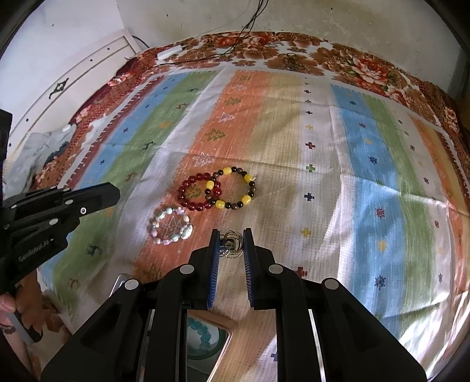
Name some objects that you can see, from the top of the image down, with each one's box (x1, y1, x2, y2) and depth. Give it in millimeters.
- white plastic object: [157, 45, 183, 60], 705 mm
- yellow black bead bracelet: [213, 166, 256, 210], 265 mm
- red bead bracelet: [177, 172, 222, 211], 282 mm

